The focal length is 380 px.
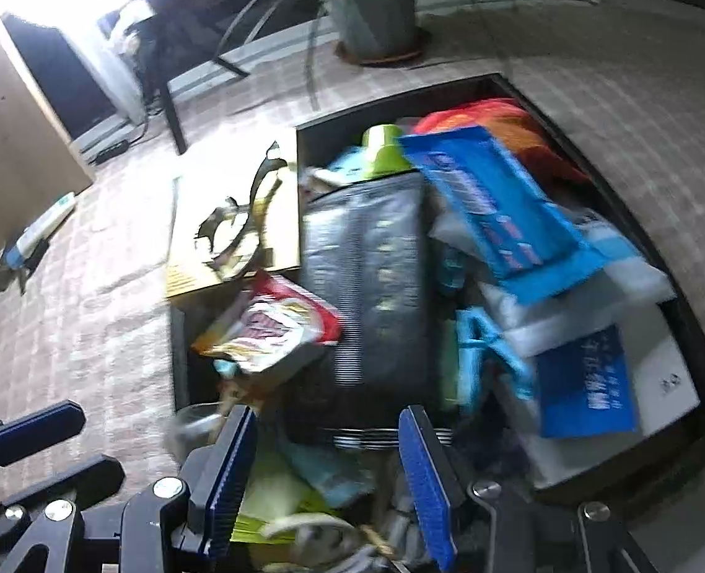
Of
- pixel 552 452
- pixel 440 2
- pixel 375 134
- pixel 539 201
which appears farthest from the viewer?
pixel 440 2

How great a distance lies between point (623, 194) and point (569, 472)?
0.809 ft

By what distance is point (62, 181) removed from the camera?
43.3cm

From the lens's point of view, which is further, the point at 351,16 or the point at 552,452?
the point at 351,16

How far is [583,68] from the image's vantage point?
36.9 centimetres

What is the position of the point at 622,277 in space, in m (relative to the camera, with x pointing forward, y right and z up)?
(0.175, 0.151, 0.008)

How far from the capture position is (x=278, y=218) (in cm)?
22.4

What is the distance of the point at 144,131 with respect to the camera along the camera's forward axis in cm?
48.9

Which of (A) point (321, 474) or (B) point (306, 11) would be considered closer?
(A) point (321, 474)

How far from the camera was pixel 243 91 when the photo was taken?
0.465 meters

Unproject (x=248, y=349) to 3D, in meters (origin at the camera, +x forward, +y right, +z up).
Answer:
(0.175, -0.049, -0.030)

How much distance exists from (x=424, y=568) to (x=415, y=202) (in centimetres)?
18.5

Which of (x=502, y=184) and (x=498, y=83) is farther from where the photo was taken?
(x=498, y=83)

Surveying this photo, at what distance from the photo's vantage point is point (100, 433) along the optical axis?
0.254 meters

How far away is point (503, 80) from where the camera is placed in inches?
11.62

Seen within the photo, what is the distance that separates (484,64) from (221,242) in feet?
1.277

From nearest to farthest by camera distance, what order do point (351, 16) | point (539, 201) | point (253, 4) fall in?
point (539, 201)
point (351, 16)
point (253, 4)

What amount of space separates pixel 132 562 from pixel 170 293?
0.194 metres

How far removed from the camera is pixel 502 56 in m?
0.400

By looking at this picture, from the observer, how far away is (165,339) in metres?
0.286

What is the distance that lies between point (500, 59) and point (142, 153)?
489mm

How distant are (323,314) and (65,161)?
49.9cm

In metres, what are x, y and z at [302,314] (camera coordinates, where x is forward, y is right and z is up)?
(0.184, -0.024, -0.013)
